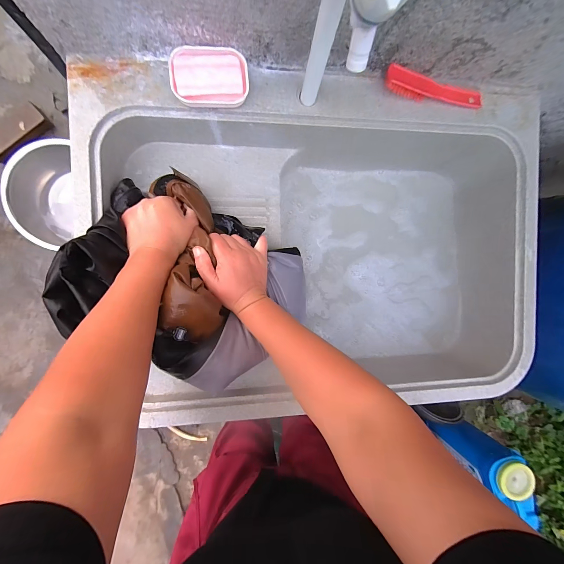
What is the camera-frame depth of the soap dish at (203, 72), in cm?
38.6
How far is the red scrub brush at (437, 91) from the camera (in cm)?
42.9
